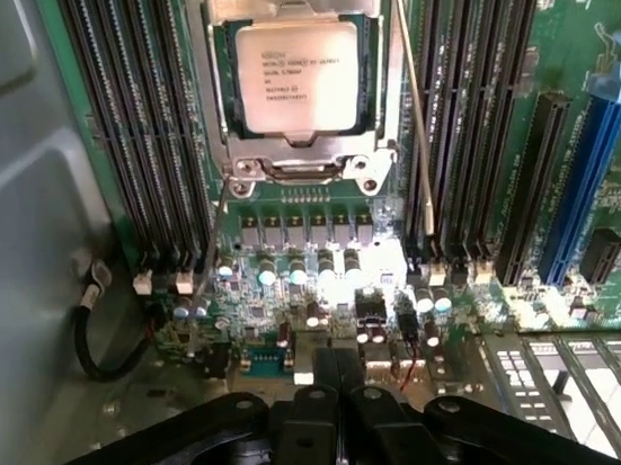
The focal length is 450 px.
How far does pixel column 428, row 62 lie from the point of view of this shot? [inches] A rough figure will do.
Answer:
6
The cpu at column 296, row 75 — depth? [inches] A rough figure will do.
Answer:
6
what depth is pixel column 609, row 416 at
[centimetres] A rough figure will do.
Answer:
20
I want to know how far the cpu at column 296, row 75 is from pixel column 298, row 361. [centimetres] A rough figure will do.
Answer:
14
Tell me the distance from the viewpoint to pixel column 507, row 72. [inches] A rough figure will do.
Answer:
6
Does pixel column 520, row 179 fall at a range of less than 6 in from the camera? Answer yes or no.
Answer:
No
